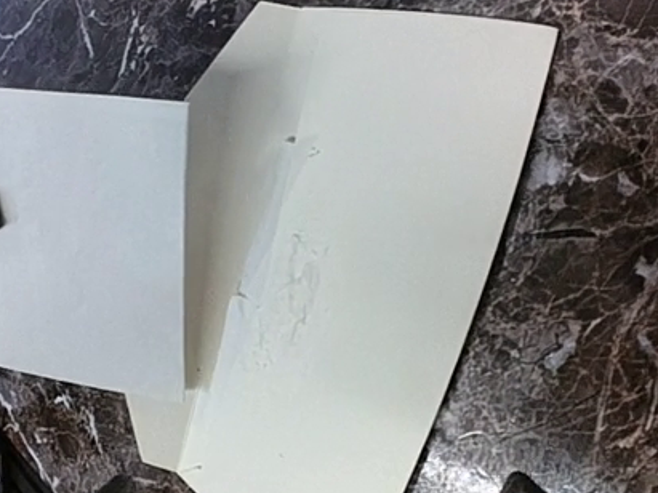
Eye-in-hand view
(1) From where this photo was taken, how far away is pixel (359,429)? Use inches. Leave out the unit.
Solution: 7.0
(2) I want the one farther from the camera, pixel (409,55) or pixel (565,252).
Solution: pixel (409,55)
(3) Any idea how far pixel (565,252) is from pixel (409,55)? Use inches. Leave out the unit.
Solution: 3.3
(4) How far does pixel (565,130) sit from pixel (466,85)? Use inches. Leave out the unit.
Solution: 1.4
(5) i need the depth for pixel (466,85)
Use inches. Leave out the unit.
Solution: 6.4
